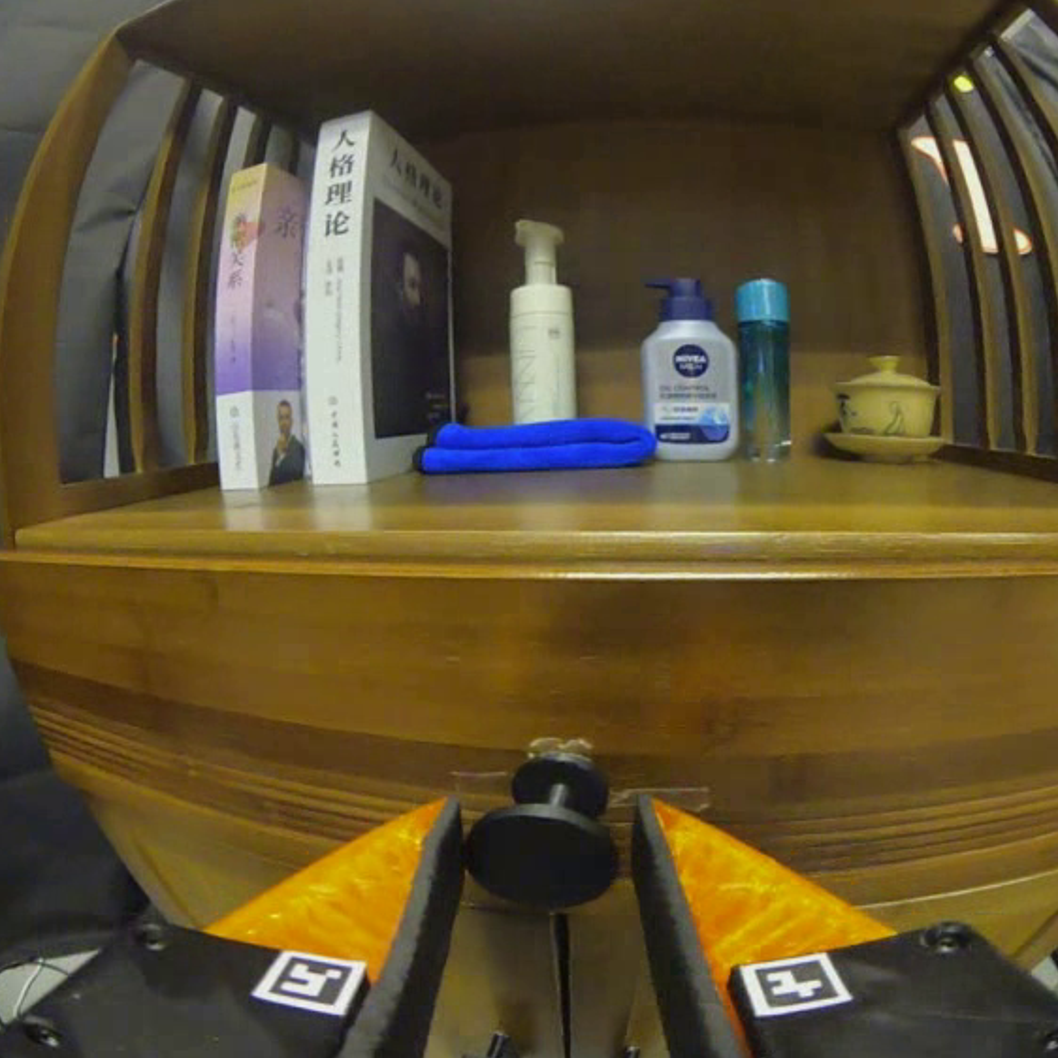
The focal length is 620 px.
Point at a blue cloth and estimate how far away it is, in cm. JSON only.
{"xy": [545, 447], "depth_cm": 35.2}
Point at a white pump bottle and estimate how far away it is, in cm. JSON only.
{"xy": [537, 300], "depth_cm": 38.9}
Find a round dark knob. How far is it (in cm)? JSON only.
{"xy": [537, 846], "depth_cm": 11.8}
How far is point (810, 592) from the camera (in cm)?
13.8
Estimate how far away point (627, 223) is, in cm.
45.6
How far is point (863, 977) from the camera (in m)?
0.052
